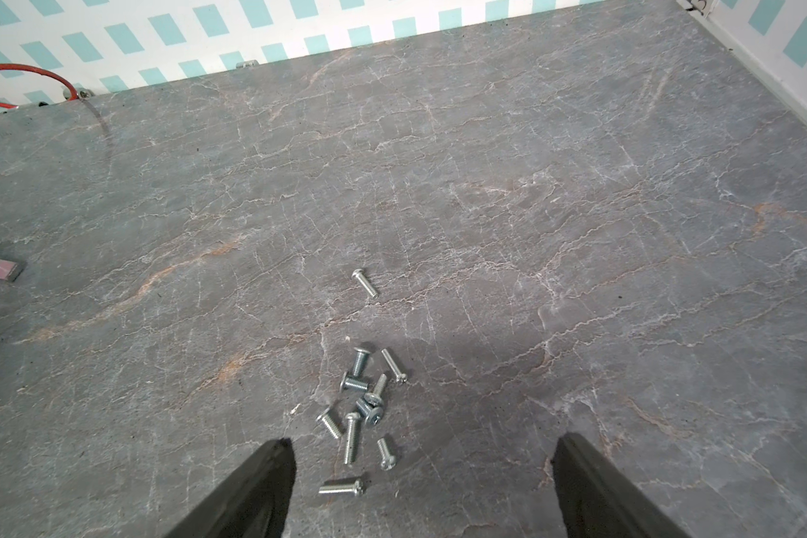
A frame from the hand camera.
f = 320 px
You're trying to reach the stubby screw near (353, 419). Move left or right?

Should be left.

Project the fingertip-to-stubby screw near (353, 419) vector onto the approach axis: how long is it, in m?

Around 0.065 m forward.

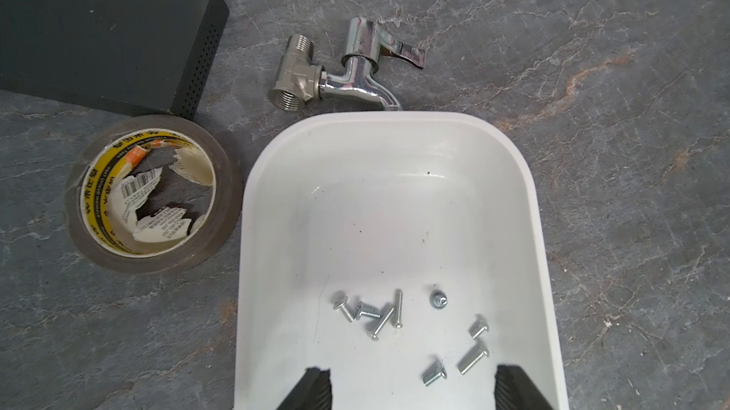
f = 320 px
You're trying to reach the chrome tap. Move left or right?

Should be left.

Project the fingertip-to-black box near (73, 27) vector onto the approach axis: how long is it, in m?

Around 0.185 m forward.

